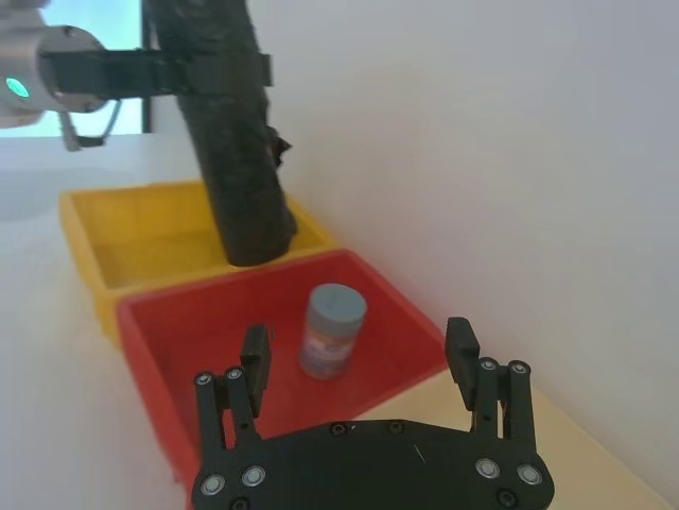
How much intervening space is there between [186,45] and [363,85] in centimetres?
26.1

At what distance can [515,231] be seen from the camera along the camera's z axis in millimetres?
346

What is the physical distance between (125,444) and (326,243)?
261mm

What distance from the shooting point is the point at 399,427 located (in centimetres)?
11.3

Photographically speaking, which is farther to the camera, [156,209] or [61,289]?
[156,209]

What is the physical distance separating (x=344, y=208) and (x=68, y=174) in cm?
38.9

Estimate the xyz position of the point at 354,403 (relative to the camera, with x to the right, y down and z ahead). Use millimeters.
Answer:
(12, 133, 373)

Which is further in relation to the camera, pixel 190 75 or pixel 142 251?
pixel 142 251

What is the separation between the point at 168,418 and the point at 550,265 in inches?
11.69

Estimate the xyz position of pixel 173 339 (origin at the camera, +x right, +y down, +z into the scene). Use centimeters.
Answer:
(-14.9, 7.6, 37.0)

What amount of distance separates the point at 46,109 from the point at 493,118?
0.34 metres

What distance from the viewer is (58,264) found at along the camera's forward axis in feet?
1.43

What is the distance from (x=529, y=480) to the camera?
99 mm

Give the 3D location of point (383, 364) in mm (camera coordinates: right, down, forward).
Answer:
(42, 110, 414)

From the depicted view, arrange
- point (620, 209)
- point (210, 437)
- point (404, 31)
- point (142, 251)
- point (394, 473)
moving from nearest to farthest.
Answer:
point (394, 473) → point (210, 437) → point (620, 209) → point (404, 31) → point (142, 251)

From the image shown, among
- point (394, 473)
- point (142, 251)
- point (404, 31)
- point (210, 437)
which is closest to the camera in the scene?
point (394, 473)

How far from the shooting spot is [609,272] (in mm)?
296

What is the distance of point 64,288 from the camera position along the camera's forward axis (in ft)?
1.34

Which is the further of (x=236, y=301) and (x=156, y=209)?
(x=156, y=209)

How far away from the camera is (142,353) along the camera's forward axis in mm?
291

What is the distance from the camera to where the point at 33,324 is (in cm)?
37.2

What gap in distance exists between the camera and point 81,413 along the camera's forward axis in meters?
0.32

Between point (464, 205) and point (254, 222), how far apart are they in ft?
0.67
